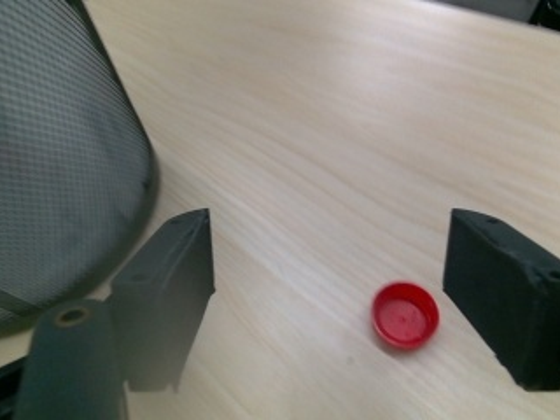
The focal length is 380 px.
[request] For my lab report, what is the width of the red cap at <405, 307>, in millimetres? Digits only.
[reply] 32
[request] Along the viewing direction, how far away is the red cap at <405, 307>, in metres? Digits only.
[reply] 0.197
